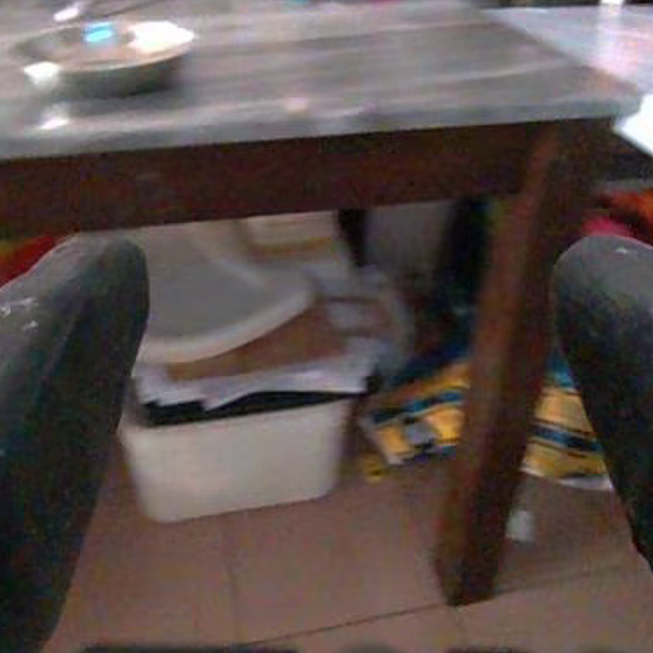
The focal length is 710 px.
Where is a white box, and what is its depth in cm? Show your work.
Location: (270, 458)
Opposite edges: (128, 462), (340, 459)
Apparent span = sqrt((340 - 128)^2 + (462 - 459)^2) = 212 px
True span: about 29.6 cm
Distance from the camera = focal length * true span / apparent span = 710 * 29.6 / 212 = 99.1 cm
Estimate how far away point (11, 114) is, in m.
0.485
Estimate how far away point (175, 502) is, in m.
0.993
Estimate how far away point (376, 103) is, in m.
0.508
